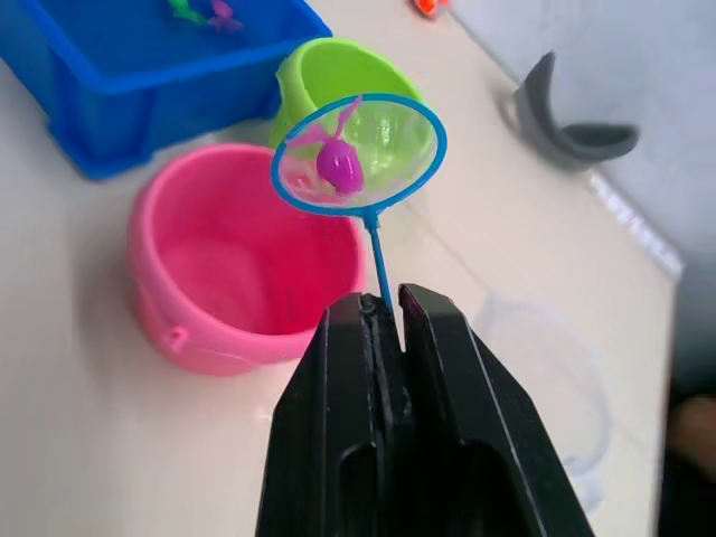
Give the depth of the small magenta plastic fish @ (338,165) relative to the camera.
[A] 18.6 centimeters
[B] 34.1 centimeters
[A] 18.6 centimeters

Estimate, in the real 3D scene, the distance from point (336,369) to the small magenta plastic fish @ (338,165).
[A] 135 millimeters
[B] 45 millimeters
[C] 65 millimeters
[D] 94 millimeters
[A] 135 millimeters

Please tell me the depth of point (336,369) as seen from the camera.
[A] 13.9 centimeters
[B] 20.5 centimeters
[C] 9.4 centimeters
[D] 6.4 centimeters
[D] 6.4 centimeters

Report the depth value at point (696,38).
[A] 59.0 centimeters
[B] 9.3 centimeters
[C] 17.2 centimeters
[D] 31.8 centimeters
[A] 59.0 centimeters

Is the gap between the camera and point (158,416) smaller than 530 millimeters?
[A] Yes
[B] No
[A] Yes

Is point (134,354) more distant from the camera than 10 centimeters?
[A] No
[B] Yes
[B] Yes

